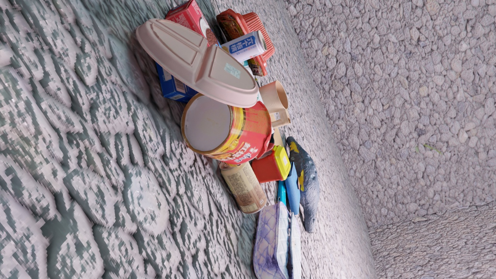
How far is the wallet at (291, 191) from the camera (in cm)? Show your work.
Opposite edges: (291, 163), (298, 213)
Physical size ≈ 15.4 cm
Size in the image = √((298 − 291)² + (213 − 163)²) = 50 px
Focal length ≈ 360 px
Distance = focal length × physical size ÷ size in the image = 360 × 15.4 ÷ 50 = 110.9 cm
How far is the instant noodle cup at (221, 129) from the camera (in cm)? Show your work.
Opposite edges: (181, 129), (272, 129)
Physical size ≈ 16.0 cm
Size in the image = 272 − 181 = 91 px
Distance = focal length × physical size ÷ size in the image = 360 × 16.0 ÷ 91 = 63.3 cm
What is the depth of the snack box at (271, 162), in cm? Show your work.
Opposite edges: (254, 173), (288, 157)
Physical size ≈ 9.4 cm
Size in the image = √((288 − 254)² + (173 − 157)²) = 38 px
Distance = focal length × physical size ÷ size in the image = 360 × 9.4 ÷ 38 = 89.1 cm
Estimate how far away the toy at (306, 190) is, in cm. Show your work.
Opposite edges: (291, 136), (312, 232)
Physical size ≈ 33.5 cm
Size in the image = √((312 − 291)² + (232 − 136)²) = 98 px
Distance = focal length × physical size ÷ size in the image = 360 × 33.5 ÷ 98 = 123.1 cm
